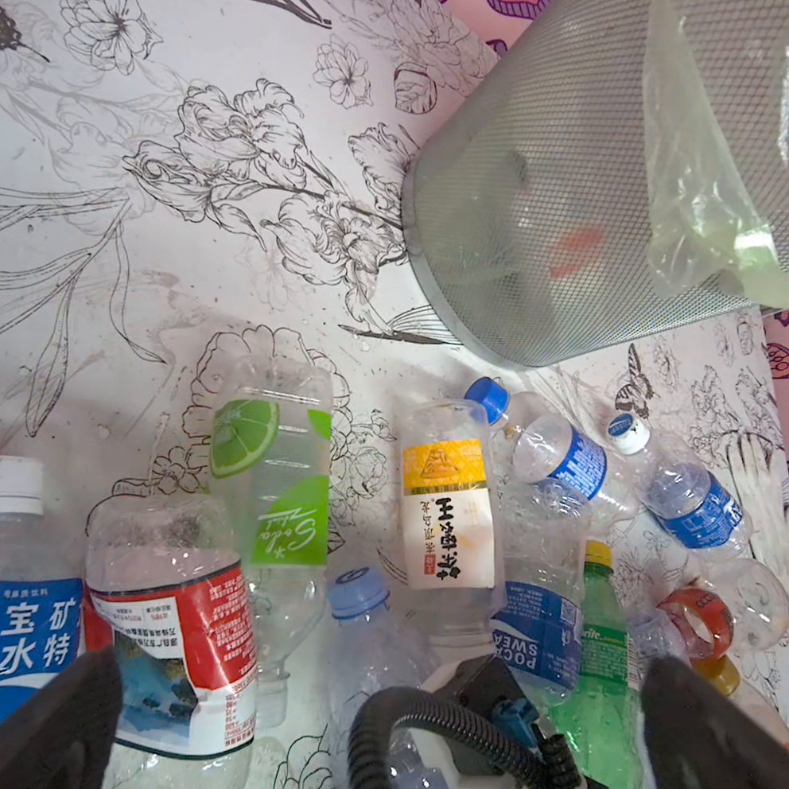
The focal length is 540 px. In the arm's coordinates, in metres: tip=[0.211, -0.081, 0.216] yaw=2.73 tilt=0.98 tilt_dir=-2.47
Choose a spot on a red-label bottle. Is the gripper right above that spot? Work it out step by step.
Red-label bottle: pixel (173, 625)
Going straight down, the gripper lands at: (176, 641)
Offset right in the image ≈ -0.002 m
Offset up in the image ≈ 0.005 m
Image right, in the arm's axes = (cos(yaw), sin(yaw)) = (cos(2.73), sin(2.73)) = (-0.916, 0.400)
Image up, in the arm's axes = (-sin(yaw), cos(yaw)) = (-0.400, -0.916)
Move = offset right · image right + offset up · image up = -0.002 · (-0.916, 0.400) + 0.005 · (-0.400, -0.916) = (0.000, -0.005) m
New position = tip + move = (0.211, -0.081) + (0.000, -0.005) = (0.211, -0.086) m
Distance to move = √(0.000² + (-0.005)²) = 0.005 m
Lined up (within 0.02 m)? 0.005 < 0.02, so yes
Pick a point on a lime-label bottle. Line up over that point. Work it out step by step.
Lime-label bottle: pixel (276, 483)
Going straight down, the gripper lands at: (176, 641)
Offset right in the image ≈ 0.043 m
Offset up in the image ≈ 0.061 m
Image right, in the arm's axes = (cos(yaw), sin(yaw)) = (cos(2.73), sin(2.73)) = (-0.916, 0.400)
Image up, in the arm's axes = (-sin(yaw), cos(yaw)) = (-0.400, -0.916)
Move = offset right · image right + offset up · image up = 0.043 · (-0.916, 0.400) + 0.061 · (-0.400, -0.916) = (-0.064, -0.039) m
New position = tip + move = (0.211, -0.081) + (-0.064, -0.039) = (0.147, -0.120) m
Distance to move = √((-0.064)² + (-0.039)²) = 0.075 m
Lined up to begin with (within 0.02 m)? 0.075 ≥ 0.02, so no
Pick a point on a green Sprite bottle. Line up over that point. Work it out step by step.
Green Sprite bottle: pixel (600, 682)
Going straight down, the gripper lands at: (176, 641)
Offset right in the image ≈ 0.281 m
Offset up in the image ≈ -0.037 m
Image right, in the arm's axes = (cos(yaw), sin(yaw)) = (cos(2.73), sin(2.73)) = (-0.916, 0.400)
Image up, in the arm's axes = (-sin(yaw), cos(yaw)) = (-0.400, -0.916)
Move = offset right · image right + offset up · image up = 0.281 · (-0.916, 0.400) + (-0.037) · (-0.400, -0.916) = (-0.243, 0.146) m
New position = tip + move = (0.211, -0.081) + (-0.243, 0.146) = (-0.032, 0.065) m
Distance to move = √((-0.243)² + 0.146²) = 0.283 m
Lined up to begin with (within 0.02 m)? 0.283 ≥ 0.02, so no
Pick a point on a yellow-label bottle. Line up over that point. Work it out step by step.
Yellow-label bottle: pixel (448, 510)
Going straight down, the gripper lands at: (176, 641)
Offset right in the image ≈ 0.156 m
Offset up in the image ≈ 0.059 m
Image right, in the arm's axes = (cos(yaw), sin(yaw)) = (cos(2.73), sin(2.73)) = (-0.916, 0.400)
Image up, in the arm's axes = (-sin(yaw), cos(yaw)) = (-0.400, -0.916)
Move = offset right · image right + offset up · image up = 0.156 · (-0.916, 0.400) + 0.059 · (-0.400, -0.916) = (-0.166, 0.008) m
New position = tip + move = (0.211, -0.081) + (-0.166, 0.008) = (0.045, -0.073) m
Distance to move = √((-0.166)² + 0.008²) = 0.166 m
Lined up to begin with (within 0.02 m)? 0.166 ≥ 0.02, so no
